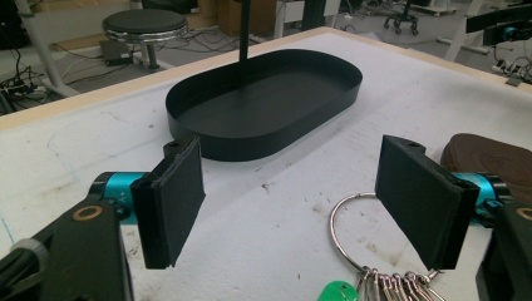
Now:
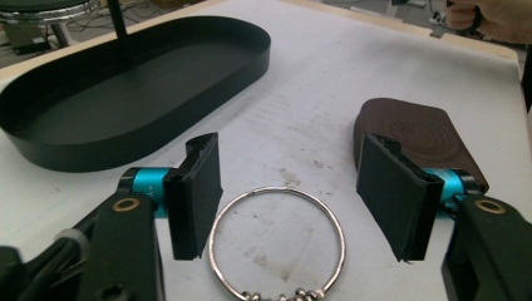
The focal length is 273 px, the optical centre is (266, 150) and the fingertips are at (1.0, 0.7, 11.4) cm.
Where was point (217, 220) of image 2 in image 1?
[334, 212]
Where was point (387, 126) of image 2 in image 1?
[476, 157]
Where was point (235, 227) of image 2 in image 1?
[347, 220]
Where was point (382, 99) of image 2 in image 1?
[470, 135]
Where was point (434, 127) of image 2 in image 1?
[524, 164]
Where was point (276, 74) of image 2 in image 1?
[364, 104]
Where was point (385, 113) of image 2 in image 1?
[474, 147]
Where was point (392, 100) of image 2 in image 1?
[479, 137]
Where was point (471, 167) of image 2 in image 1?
out of view
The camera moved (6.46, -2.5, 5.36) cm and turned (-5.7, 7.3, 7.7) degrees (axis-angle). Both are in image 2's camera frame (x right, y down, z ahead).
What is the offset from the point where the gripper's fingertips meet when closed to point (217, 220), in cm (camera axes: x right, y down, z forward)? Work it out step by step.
Same point in image 1: (334, 212)
Lens distortion: small
Without the rotation = (334, 212) rotated by (5.7, -7.3, -7.7) degrees = (303, 176)
Disparity in x = 303 - 217 = 86 px
Pixels from centre = 303 - 266 = 37 px
Depth = (focal length · move right - pixels from centre · move ahead) / disparity = (273 · 6.46 - 37 · 5.36) / 86 = (1763.58 - 198.32) / 86 = 1565.26 / 86 = 18.2 cm
Right of the camera = (x - centre x) · depth / focal length = (217 - 266) · 18.2 / 273 = -3.3 cm
Down from the camera = (y - centre y) · depth / focal length = (220 - 150) · 18.2 / 273 = 4.7 cm
Offset = (right, down, depth) - fingertips = (-3.3, 4.7, 18.2) - (1.0, 0.7, 11.4) = (-4.3, 4.0, 6.8) cm
Between the fingers? no
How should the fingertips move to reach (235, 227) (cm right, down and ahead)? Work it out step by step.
Same point in image 1: (347, 220)
Lens distortion: small
Without the rotation = (347, 220) rotated by (5.7, -7.3, -7.7) degrees = (316, 182)
Disparity in x = 316 - 235 = 81 px
Pixels from centre = 316 - 266 = 50 px
Depth = (focal length · move right - pixels from centre · move ahead) / disparity = (273 · 6.46 - 50 · 5.36) / 81 = (1763.58 - 268) / 81 = 1495.58 / 81 = 18.5 cm
Right of the camera = (x - centre x) · depth / focal length = (235 - 266) · 18.5 / 273 = -2.1 cm
Down from the camera = (y - centre y) · depth / focal length = (227 - 150) · 18.5 / 273 = 5.2 cm
Offset = (right, down, depth) - fingertips = (-2.1, 5.2, 18.5) - (1.0, 0.7, 11.4) = (-3.1, 4.5, 7.1) cm
Between the fingers? no
